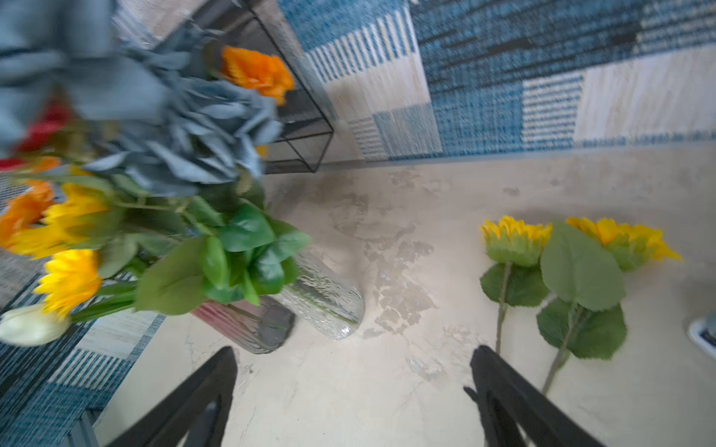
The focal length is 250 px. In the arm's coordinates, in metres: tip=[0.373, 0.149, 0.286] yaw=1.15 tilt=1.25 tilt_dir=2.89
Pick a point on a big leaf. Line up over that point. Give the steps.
Big leaf: pixel (583, 275)
Where the gripper would land: (463, 436)
Offset right in the image ≈ 0.163 m
Offset up in the image ≈ 0.119 m
Image right, in the arm's axes = (cos(yaw), sin(yaw)) = (cos(1.15), sin(1.15)) = (0.408, 0.913)
Image up, in the arm's axes = (-sin(yaw), cos(yaw)) = (-0.913, 0.408)
Move = offset right × image right + offset up × image up = 0.163 × (0.408, 0.913) + 0.119 × (-0.913, 0.408) = (-0.042, 0.197) m
New position = tip + move = (0.373, 0.149) + (-0.042, 0.197) = (0.331, 0.346) m
Distance to move = √((-0.042)² + 0.197²) = 0.201 m
Lined up already (within 0.02 m)? 0.201 ≥ 0.02, so no
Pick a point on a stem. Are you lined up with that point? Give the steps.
Stem: pixel (508, 264)
Where the gripper would land: (463, 436)
Offset right in the image ≈ 0.102 m
Offset up in the image ≈ 0.155 m
Image right, in the arm's axes = (cos(yaw), sin(yaw)) = (cos(1.15), sin(1.15)) = (0.408, 0.913)
Image up, in the arm's axes = (-sin(yaw), cos(yaw)) = (-0.913, 0.408)
Move = offset right × image right + offset up × image up = 0.102 × (0.408, 0.913) + 0.155 × (-0.913, 0.408) = (-0.100, 0.156) m
New position = tip + move = (0.373, 0.149) + (-0.100, 0.156) = (0.273, 0.305) m
Distance to move = √((-0.100)² + 0.156²) = 0.185 m
Lined up (within 0.02 m)? 0.185 ≥ 0.02, so no
